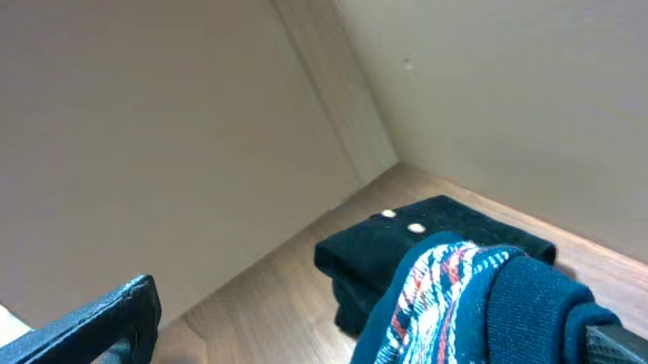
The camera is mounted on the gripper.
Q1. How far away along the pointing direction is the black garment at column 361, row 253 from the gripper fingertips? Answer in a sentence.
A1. The forward distance from the fingertips along the tool axis to the black garment at column 361, row 253 is 35 cm.

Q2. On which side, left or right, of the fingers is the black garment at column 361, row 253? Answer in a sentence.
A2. In this image, the black garment at column 361, row 253 sits on the gripper's right.

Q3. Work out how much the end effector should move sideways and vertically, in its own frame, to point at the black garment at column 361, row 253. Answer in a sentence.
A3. In the end effector's frame, pointing the fingers straight at the black garment at column 361, row 253 calls for a shift of 3 cm to the right and 26 cm down.

